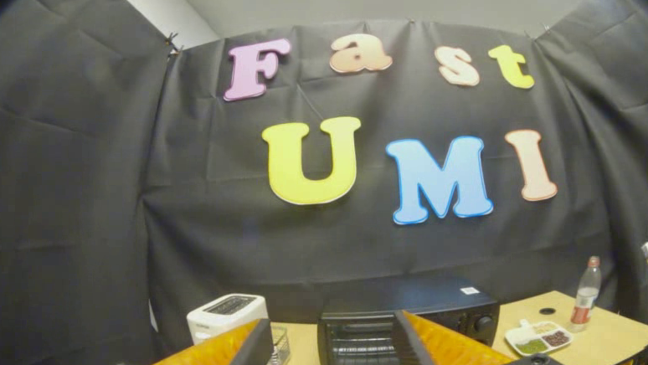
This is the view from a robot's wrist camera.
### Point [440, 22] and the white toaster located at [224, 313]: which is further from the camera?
point [440, 22]

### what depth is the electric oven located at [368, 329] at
approximately 60.1 centimetres

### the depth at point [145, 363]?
approximately 58.7 centimetres

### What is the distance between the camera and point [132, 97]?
approximately 89.2 centimetres

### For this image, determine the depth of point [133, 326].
approximately 63.0 centimetres

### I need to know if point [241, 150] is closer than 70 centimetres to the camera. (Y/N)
N

